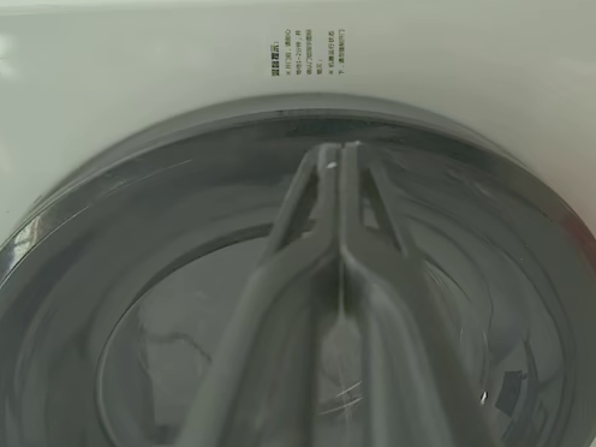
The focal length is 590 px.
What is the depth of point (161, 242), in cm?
38.4
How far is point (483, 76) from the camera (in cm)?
38.6
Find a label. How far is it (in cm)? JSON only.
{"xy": [310, 48], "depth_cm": 36.3}
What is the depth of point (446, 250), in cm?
41.4
